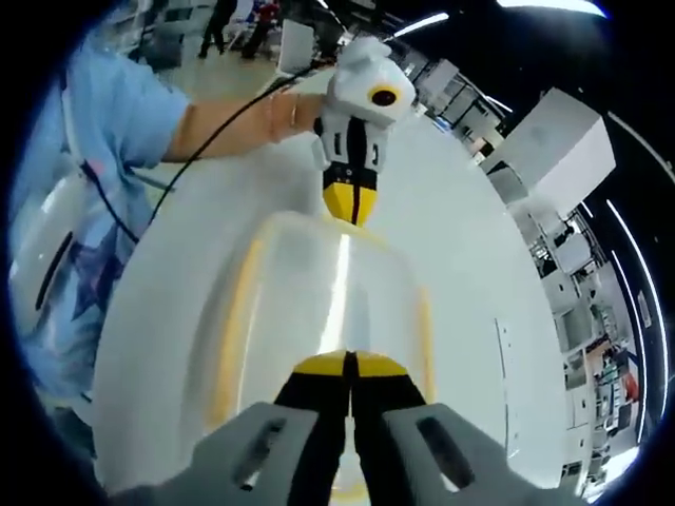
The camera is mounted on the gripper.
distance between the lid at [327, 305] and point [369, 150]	166 millimetres
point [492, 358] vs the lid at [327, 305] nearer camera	the lid at [327, 305]
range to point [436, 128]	1236 millimetres
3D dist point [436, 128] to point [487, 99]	4751 millimetres
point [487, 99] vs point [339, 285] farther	point [487, 99]
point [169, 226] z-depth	179 millimetres
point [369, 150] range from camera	209 millimetres
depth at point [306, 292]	221 millimetres
